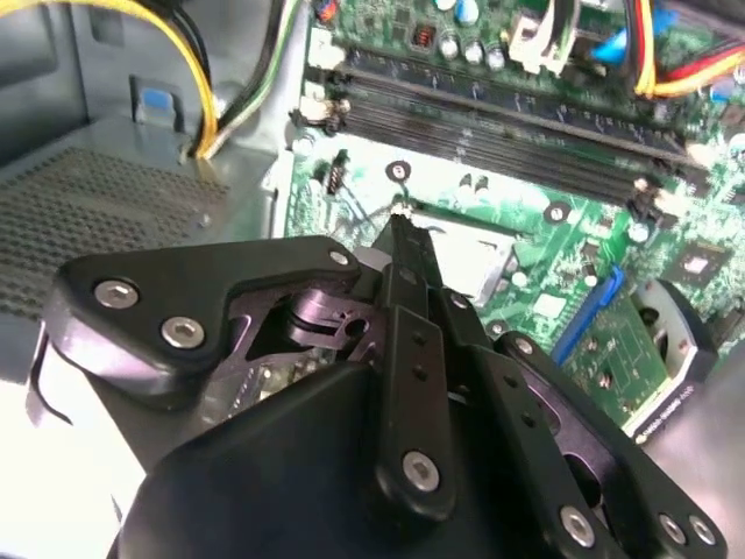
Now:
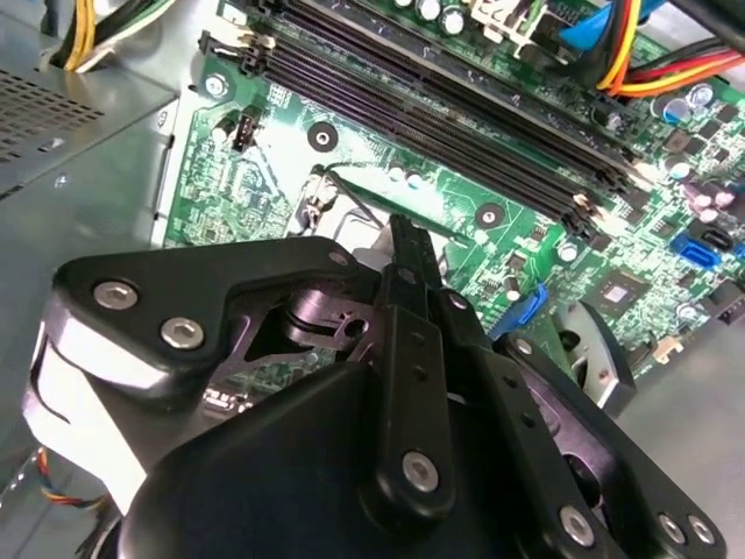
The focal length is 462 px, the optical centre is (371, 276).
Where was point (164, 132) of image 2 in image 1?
[270, 188]
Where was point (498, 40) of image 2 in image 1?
[537, 71]
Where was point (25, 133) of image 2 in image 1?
[186, 217]
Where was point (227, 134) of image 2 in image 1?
[321, 182]
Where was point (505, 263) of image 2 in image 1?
[580, 252]
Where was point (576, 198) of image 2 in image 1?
[637, 184]
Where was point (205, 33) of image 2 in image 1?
[295, 111]
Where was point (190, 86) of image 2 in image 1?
[285, 148]
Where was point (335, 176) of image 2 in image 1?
[414, 200]
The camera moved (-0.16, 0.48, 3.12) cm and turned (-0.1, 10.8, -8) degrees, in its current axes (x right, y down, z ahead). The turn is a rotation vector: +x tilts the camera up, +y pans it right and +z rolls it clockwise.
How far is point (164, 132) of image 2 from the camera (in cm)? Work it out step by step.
Same point in image 1: (270, 188)
Lens distortion: small
With the camera's turn undone = (270, 188) rotated by (0.1, -10.8, 8) degrees = (188, 162)
Shift in y = 162 - 132 = 30 px
Pixels from centre = 162 - 276 = -114 px
Depth = (focal length · move down - pixels from centre · move ahead) / shift = (462 · 0.48 - (-114) · 3.12) / 30 = (221.76 - (-355.68)) / 30 = 577.44 / 30 = 19.2 cm
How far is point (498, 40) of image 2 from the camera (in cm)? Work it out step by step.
Same point in image 1: (537, 71)
Lens distortion: small
With the camera's turn undone = (537, 71) rotated by (0.1, -10.8, 8) degrees = (469, 99)
Shift in y = 99 - 40 = 59 px
Pixels from centre = 99 - 276 = -177 px
Depth = (focal length · move down - pixels from centre · move ahead) / shift = (462 · 0.48 - (-177) · 3.12) / 59 = (221.76 - (-552.24)) / 59 = 774 / 59 = 13.1 cm
